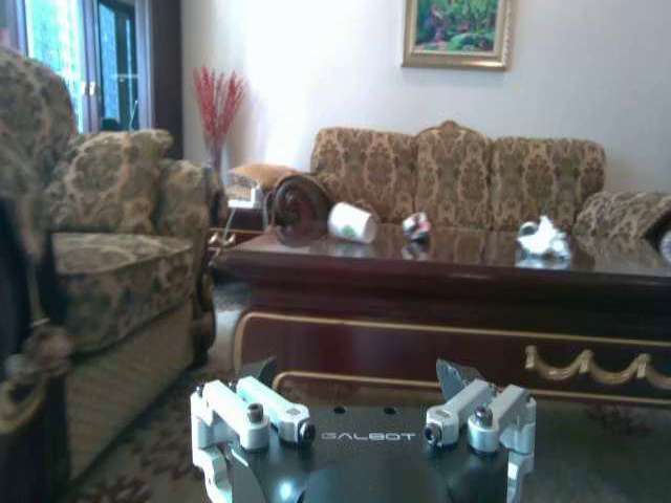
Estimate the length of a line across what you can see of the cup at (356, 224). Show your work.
True size ≈ 11.7 cm
Opposite edges: (329, 217), (376, 229)
Size in the image = sqrt((376 - 329)^2 + (229 - 217)^2) = 49 px
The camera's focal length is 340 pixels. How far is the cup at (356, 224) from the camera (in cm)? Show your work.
Depth = focal length * true size / size in the image = 340 * 11.7 / 49 = 81.2 cm
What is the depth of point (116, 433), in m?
0.99
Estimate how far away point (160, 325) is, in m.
1.15
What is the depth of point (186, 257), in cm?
121.4
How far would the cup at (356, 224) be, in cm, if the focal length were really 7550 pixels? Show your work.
Depth = focal length * true size / size in the image = 7550 * 11.7 / 49 = 1802.8 cm
